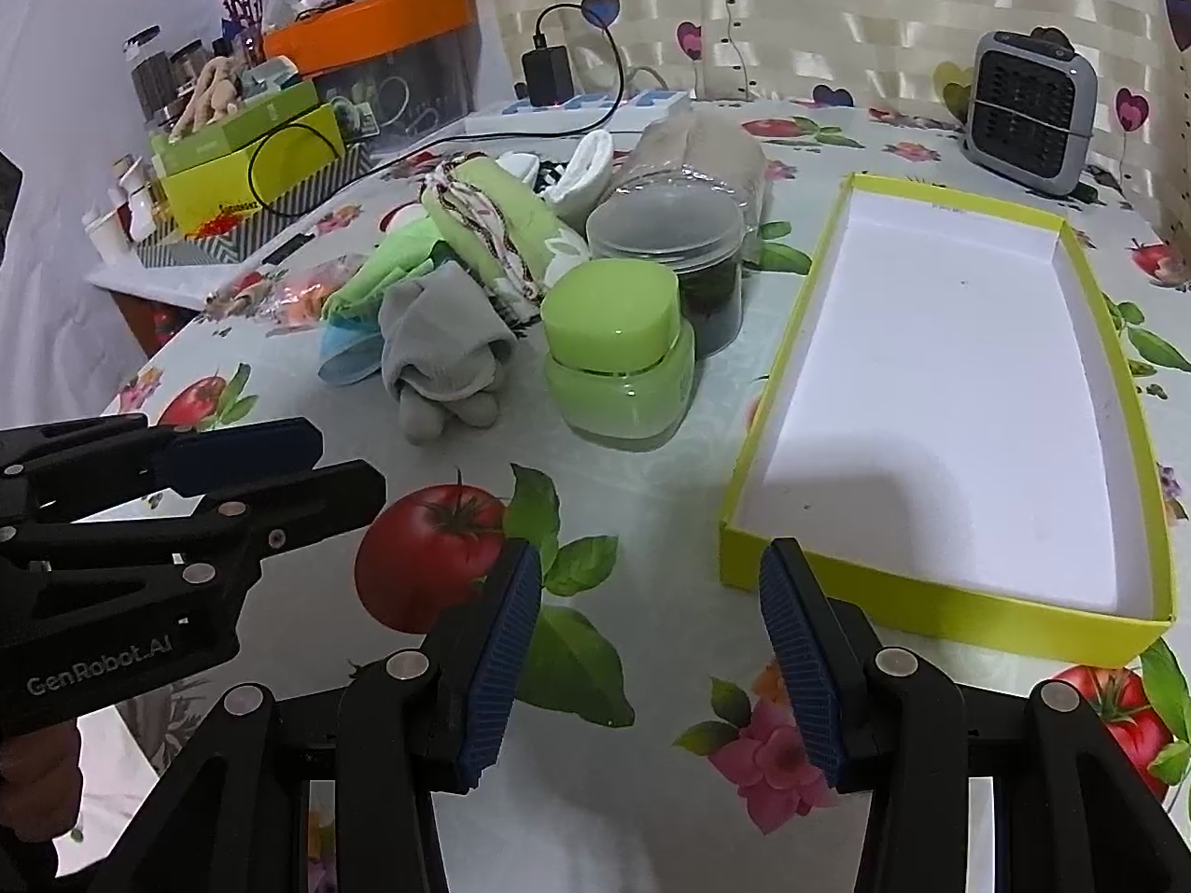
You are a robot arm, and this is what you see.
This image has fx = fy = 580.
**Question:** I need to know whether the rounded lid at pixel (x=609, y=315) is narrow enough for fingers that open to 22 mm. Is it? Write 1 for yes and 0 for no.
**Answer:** 0

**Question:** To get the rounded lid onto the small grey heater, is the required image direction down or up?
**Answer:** up

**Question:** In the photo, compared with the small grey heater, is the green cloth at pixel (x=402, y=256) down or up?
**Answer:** down

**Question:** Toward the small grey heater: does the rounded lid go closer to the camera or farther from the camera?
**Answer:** farther

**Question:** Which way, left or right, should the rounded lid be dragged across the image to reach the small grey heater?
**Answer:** right

